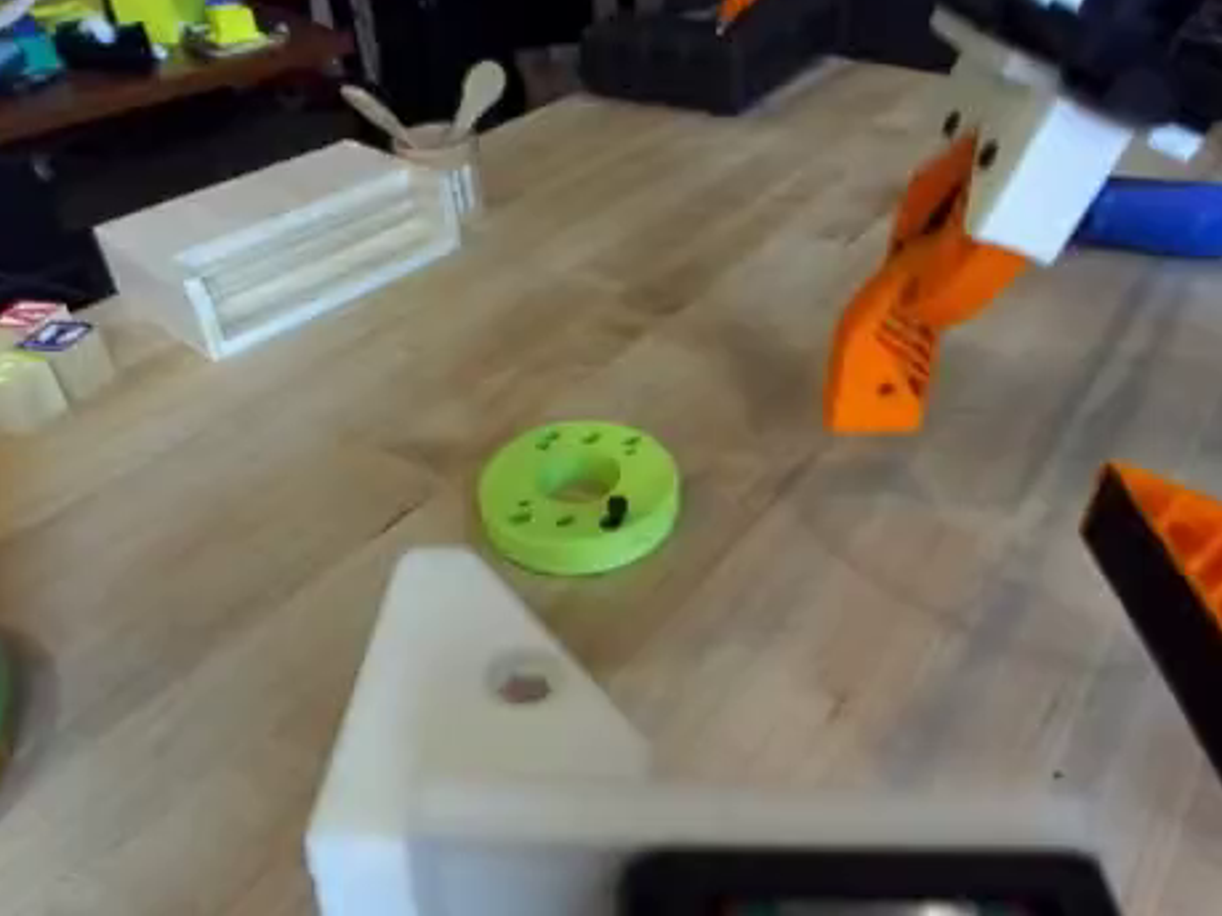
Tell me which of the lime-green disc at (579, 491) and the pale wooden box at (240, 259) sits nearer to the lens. I'd say the lime-green disc.
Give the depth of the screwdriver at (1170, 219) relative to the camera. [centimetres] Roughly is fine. The screwdriver at (1170, 219) sits about 60 centimetres away.
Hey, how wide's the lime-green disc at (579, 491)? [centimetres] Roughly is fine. About 9 centimetres.
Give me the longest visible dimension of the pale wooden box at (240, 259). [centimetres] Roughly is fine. around 20 centimetres
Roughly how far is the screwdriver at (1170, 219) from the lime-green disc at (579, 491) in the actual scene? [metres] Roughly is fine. 0.42 metres
